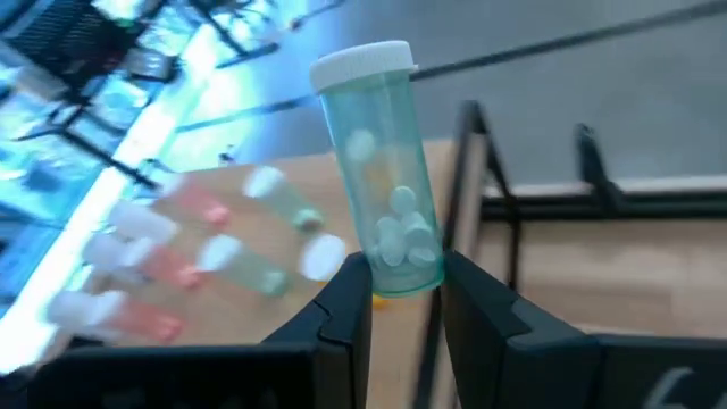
**Question:** The see-thru green bottle at pixel (378,170) — depth (inches)?
**Answer:** 3.7

**Question:** What distance separates the spot at pixel (157,100) from the camera (inches)?
**Answer:** 139.6

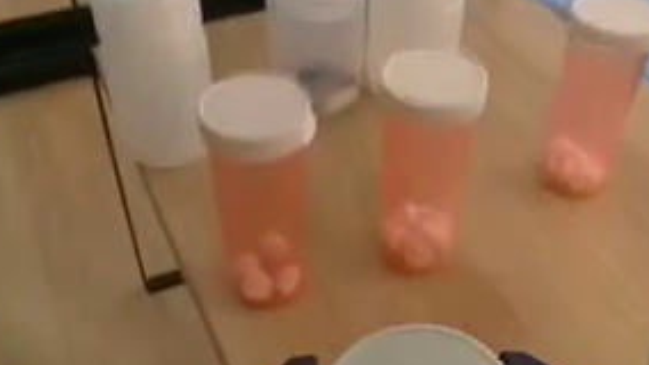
**Question:** The spot at pixel (597,270) — depth (inches)?
**Answer:** 8.8

**Question:** What distance separates the spot at pixel (106,39) from the camera (inches)?
**Answer:** 9.1

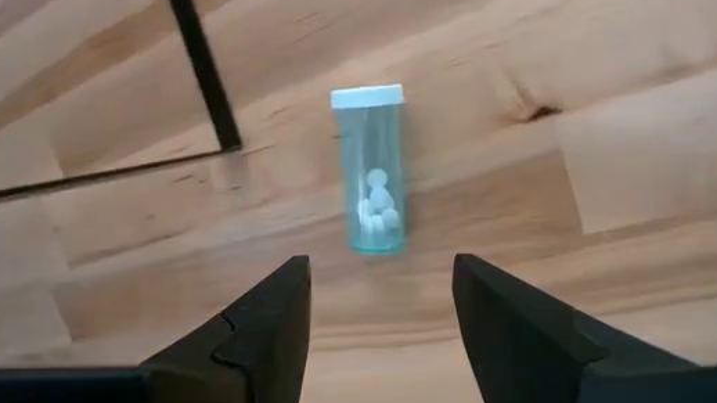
**Question:** The lone bottle at pixel (368,171) — depth (inches)?
**Answer:** 7.1

**Question:** What distance separates the spot at pixel (205,191) from the camera (inches)?
**Answer:** 8.6

